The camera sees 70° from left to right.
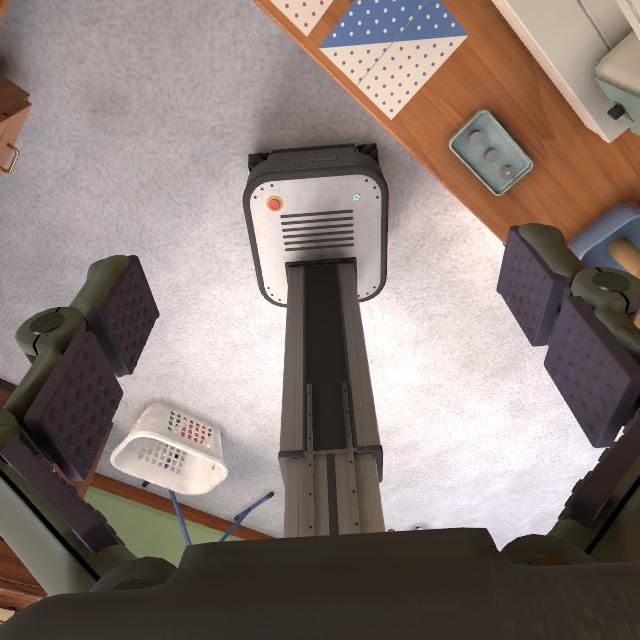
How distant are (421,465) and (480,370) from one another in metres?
0.774

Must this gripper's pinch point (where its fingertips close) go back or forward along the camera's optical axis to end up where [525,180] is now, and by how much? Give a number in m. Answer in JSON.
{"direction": "forward", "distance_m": 0.593}

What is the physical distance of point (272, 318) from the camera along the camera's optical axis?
6.161 feet

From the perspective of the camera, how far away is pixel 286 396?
1.007 meters

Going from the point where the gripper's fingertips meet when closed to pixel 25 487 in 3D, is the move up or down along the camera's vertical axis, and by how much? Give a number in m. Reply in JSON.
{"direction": "down", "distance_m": 0.043}

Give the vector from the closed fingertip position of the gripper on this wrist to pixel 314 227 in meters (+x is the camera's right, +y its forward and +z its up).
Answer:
(-0.017, 1.203, 0.256)

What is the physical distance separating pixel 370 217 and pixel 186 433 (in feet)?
4.510

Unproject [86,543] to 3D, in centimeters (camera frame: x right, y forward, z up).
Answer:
(-3.5, 6.9, -3.4)

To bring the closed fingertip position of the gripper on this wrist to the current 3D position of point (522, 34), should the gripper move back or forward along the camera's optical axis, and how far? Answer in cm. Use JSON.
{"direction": "forward", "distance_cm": 42.9}

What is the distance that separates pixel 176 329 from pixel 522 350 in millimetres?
1498

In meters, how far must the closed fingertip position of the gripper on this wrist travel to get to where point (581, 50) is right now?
0.608

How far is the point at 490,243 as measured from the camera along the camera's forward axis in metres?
1.678

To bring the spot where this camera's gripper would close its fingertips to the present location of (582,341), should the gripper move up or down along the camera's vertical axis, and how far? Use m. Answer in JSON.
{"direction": "down", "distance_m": 0.020}

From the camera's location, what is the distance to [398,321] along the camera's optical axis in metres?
1.904

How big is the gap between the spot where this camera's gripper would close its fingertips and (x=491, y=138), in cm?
65.5

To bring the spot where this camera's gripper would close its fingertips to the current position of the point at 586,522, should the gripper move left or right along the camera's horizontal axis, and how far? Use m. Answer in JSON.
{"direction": "right", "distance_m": 0.039}

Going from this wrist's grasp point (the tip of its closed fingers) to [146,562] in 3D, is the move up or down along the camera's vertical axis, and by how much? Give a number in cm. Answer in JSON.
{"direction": "down", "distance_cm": 4.9}

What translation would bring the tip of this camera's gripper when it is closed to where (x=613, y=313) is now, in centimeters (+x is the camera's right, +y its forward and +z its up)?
(6.2, -4.1, -1.4)

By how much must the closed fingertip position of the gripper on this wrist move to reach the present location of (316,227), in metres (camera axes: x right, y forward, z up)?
(-0.011, 1.204, 0.256)

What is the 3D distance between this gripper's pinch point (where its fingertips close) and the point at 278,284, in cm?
134.0
